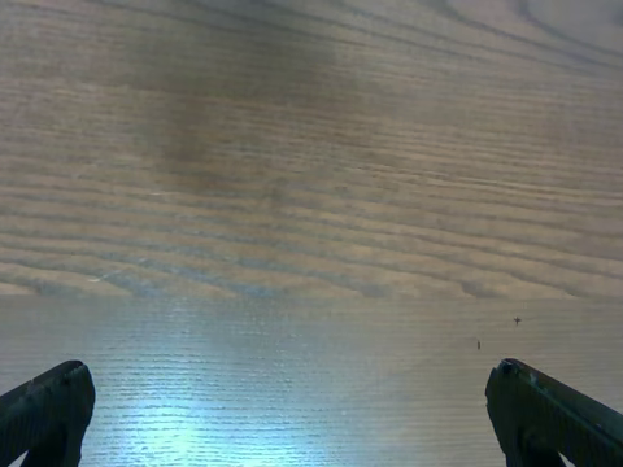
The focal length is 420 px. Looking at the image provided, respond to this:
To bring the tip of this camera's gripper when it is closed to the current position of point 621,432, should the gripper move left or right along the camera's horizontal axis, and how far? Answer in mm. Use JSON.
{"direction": "right", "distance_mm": 51}

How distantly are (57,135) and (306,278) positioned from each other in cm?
19.5

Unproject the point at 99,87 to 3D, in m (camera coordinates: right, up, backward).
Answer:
(-0.145, 0.100, -0.280)

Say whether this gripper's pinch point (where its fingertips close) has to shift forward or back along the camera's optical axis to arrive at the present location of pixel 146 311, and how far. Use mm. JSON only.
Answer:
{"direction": "forward", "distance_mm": 182}

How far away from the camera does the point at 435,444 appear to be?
31.5cm

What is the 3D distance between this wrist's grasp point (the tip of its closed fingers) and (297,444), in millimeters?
229

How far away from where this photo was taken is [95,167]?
0.276 metres

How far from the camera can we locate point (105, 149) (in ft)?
0.914

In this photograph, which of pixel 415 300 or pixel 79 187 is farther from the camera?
pixel 415 300

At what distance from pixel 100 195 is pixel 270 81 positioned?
144 millimetres

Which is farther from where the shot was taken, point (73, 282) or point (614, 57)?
point (614, 57)

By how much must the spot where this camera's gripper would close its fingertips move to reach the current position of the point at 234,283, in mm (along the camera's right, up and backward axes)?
(-49, -1, -196)

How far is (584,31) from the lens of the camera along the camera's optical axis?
1.216 feet

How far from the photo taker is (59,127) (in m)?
0.273

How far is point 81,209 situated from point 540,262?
347mm

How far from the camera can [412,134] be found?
1.078ft

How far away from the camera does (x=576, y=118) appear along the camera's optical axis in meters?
0.363

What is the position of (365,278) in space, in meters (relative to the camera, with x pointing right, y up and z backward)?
(0.039, -0.033, -0.312)

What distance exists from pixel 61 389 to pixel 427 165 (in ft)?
0.974

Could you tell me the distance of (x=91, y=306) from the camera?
0.885ft

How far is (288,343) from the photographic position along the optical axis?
0.973 feet

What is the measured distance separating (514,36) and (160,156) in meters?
0.302

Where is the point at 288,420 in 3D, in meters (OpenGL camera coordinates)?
(-0.016, -0.131, -0.293)

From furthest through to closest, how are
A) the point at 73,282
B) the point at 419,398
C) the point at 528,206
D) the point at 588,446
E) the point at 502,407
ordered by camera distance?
the point at 528,206 → the point at 419,398 → the point at 73,282 → the point at 502,407 → the point at 588,446

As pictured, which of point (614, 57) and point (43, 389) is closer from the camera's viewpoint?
point (43, 389)

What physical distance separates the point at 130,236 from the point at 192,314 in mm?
67

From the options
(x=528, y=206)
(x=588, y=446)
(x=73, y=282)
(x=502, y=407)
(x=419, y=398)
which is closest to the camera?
(x=588, y=446)
